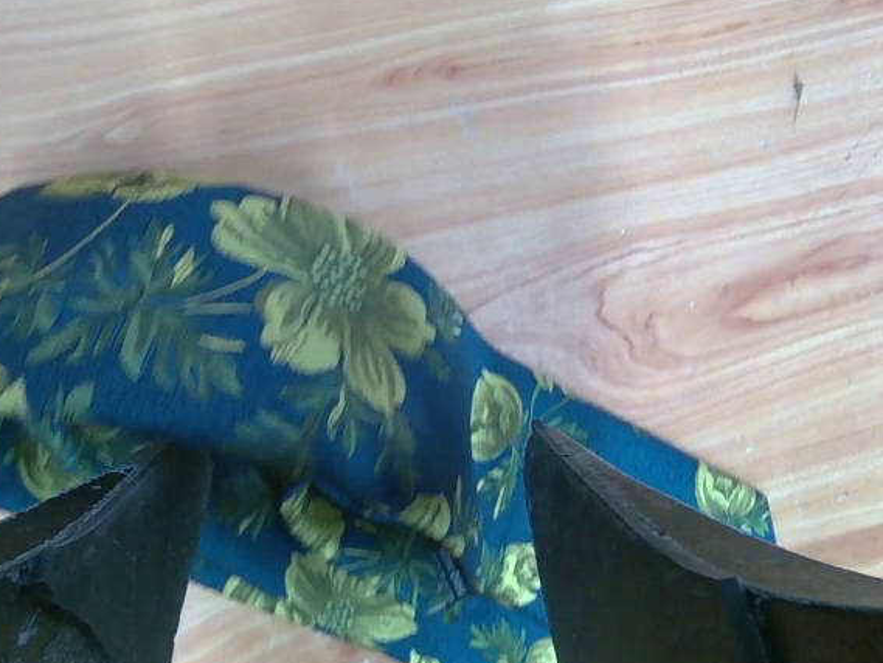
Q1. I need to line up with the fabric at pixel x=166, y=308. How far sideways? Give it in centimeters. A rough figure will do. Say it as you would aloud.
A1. left four centimetres

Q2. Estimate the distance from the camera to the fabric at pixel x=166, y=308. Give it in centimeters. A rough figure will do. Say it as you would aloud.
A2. twelve centimetres

